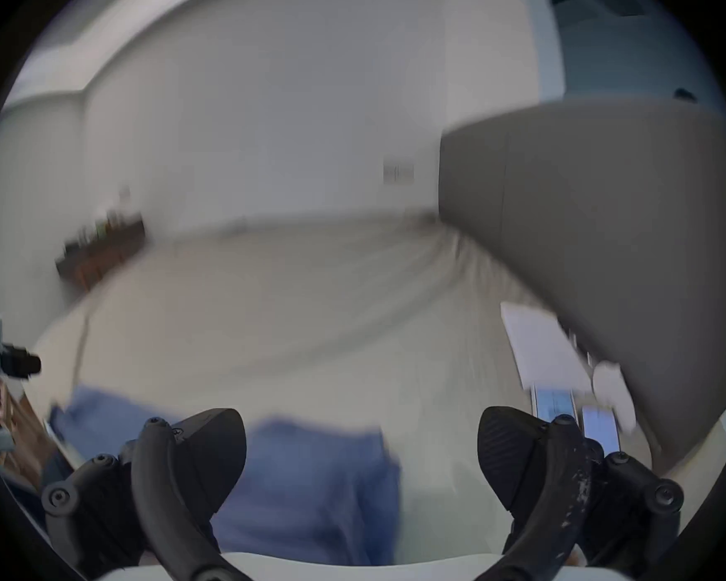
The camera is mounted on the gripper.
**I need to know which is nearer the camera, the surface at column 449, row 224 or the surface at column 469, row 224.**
The surface at column 469, row 224

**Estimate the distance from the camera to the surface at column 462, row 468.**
210 mm

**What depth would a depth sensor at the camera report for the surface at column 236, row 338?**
439 mm

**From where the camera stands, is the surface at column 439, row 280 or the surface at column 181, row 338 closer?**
The surface at column 181, row 338

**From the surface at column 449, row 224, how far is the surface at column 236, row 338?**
1094 mm

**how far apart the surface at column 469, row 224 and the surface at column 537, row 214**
443 mm

